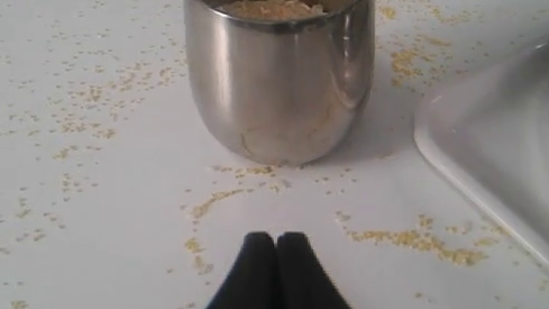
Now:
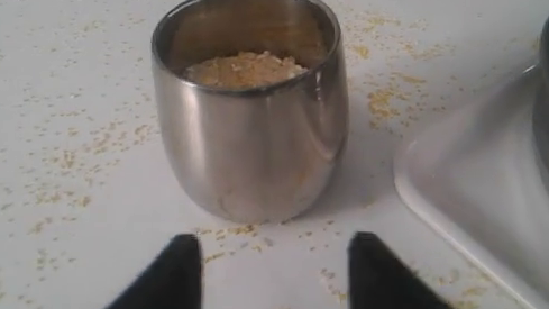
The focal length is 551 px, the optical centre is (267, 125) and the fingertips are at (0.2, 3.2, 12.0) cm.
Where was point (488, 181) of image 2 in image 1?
[507, 142]
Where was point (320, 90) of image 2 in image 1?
[347, 40]
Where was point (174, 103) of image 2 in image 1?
[204, 35]
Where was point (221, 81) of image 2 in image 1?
[252, 17]
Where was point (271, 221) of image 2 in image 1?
[290, 164]
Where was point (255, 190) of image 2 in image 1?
[278, 128]
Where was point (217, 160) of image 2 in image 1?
[243, 94]
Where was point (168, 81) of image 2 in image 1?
[200, 12]
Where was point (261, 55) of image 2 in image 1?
[289, 1]
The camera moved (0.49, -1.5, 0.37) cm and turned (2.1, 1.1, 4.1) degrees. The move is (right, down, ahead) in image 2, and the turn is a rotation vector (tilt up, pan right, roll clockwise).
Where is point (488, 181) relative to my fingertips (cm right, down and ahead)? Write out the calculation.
In image 1: (507, 142)
Lens distortion: small
Without the rotation = (507, 142) rotated by (-2.1, -1.1, -4.1) degrees = (496, 145)
Disparity in y = 145 - 181 = -36 px
Pixels from centre = 145 - 125 = 20 px
Depth = (focal length * move down - pixels from centre * move ahead) / disparity = (551 * (-1.5) - 20 * 0.37) / (-36) = (-826.5 - 7.4) / (-36) = -833.9 / (-36) = 23.2 cm
Right of the camera = (x - centre x) * depth / focal length = (488 - 267) * 23.2 / 551 = 9.3 cm
Down from the camera = (y - centre y) * depth / focal length = (181 - 125) * 23.2 / 551 = 2.4 cm
Offset = (right, down, depth) - fingertips = (9.3, 2.4, 23.2) - (0.2, 3.2, 12.0) = (9.1, -0.8, 11.2) cm
Between the fingers? no
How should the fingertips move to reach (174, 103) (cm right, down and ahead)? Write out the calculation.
In image 1: (204, 35)
Lens distortion: small
Without the rotation = (204, 35) rotated by (-2.1, -1.1, -4.1) degrees = (188, 60)
Disparity in y = 60 - 103 = -43 px
Pixels from centre = 60 - 125 = -65 px
Depth = (focal length * move down - pixels from centre * move ahead) / disparity = (551 * (-1.5) - (-65) * 0.37) / (-43) = (-826.5 - (-24.05)) / (-43) = -802.45 / (-43) = 18.7 cm
Right of the camera = (x - centre x) * depth / focal length = (174 - 267) * 18.7 / 551 = -3.2 cm
Down from the camera = (y - centre y) * depth / focal length = (103 - 125) * 18.7 / 551 = -0.7 cm
Offset = (right, down, depth) - fingertips = (-3.2, -0.7, 18.7) - (0.2, 3.2, 12.0) = (-3.4, -3.9, 6.7) cm
Between the fingers? no
